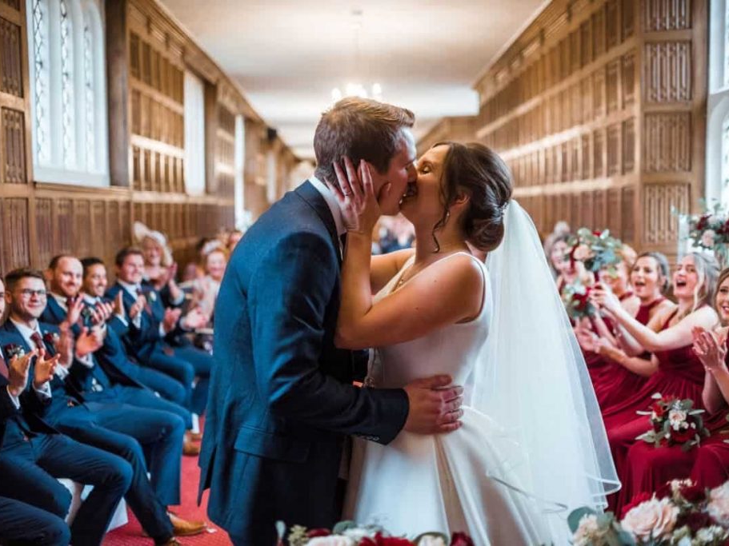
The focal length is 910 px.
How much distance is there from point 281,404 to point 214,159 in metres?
11.1

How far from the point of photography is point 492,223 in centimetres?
231

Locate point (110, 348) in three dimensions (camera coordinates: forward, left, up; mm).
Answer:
(4965, 1390, -415)

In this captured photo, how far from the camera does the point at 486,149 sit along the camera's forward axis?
2.29 meters

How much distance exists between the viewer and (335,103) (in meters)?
2.20

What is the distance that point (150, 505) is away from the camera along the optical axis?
4.00 m

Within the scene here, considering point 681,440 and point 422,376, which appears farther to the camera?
point 681,440

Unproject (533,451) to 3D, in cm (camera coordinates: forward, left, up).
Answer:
(251, -47, -50)

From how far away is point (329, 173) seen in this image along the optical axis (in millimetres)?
2126

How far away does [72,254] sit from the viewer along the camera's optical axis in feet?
20.4

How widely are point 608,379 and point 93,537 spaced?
2.61 metres

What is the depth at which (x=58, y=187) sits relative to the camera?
5.84m

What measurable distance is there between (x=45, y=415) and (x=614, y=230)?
4656 millimetres

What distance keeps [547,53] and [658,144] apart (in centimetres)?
344

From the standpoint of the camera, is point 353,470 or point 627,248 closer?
point 353,470

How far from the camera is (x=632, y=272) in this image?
192 inches

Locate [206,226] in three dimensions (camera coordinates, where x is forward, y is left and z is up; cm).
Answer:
(1227, 213, 63)

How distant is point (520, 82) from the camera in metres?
11.0

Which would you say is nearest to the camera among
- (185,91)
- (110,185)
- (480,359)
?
(480,359)

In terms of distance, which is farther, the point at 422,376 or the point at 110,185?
the point at 110,185

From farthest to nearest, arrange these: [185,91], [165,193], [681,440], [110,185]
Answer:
[185,91] > [165,193] > [110,185] > [681,440]

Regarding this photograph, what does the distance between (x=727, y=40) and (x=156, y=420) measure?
418cm

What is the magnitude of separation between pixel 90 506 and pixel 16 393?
2.24 ft
